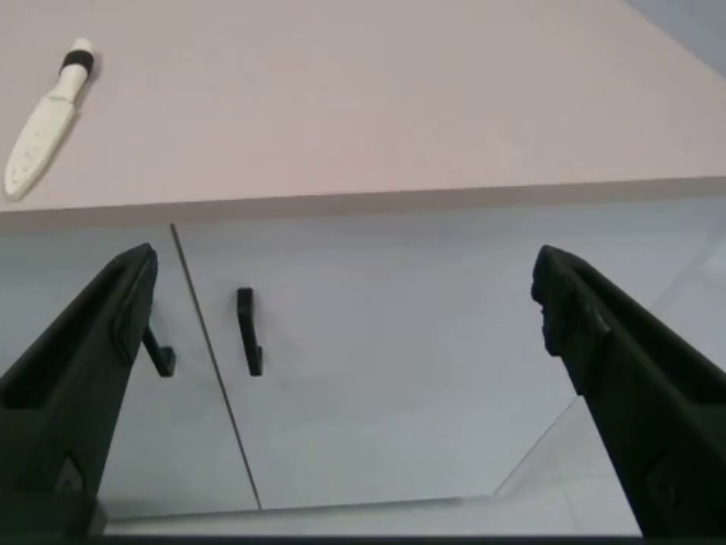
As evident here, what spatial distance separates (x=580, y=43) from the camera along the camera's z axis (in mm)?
466

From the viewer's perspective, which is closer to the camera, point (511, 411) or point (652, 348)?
point (652, 348)

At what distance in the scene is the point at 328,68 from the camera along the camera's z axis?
40.8 cm

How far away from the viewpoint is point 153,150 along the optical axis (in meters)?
0.32

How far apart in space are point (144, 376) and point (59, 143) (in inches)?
9.22

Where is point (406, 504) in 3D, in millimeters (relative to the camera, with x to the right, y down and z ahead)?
(72, 406, 874)

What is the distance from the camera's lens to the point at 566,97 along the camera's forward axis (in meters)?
0.40

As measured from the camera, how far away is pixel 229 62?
1.333 feet

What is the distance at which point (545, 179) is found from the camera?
0.34 meters

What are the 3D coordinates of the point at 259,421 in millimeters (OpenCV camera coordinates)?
(-119, 169, 552)

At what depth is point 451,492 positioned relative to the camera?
831mm

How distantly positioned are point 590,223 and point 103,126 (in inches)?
14.07

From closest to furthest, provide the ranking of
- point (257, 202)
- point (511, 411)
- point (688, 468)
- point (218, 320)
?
point (688, 468)
point (257, 202)
point (218, 320)
point (511, 411)

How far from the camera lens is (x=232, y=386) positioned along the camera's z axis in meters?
0.49

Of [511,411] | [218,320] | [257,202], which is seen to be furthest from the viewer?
[511,411]

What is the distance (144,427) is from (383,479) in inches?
14.26

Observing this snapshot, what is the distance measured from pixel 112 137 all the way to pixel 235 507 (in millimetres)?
662

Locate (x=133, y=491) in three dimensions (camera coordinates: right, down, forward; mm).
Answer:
(-337, 322, 693)

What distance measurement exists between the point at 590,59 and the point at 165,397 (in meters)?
0.51

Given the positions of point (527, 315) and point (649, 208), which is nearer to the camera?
point (649, 208)

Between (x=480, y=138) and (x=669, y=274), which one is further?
(x=669, y=274)

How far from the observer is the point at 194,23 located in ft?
1.48

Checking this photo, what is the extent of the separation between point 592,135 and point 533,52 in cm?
12.4
